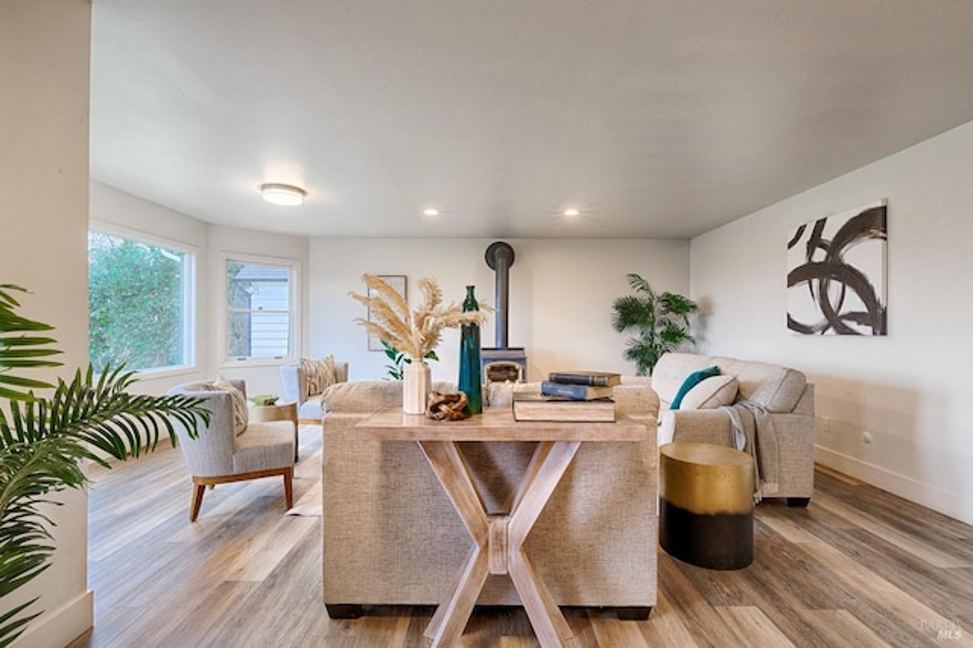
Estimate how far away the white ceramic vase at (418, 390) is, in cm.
158.4
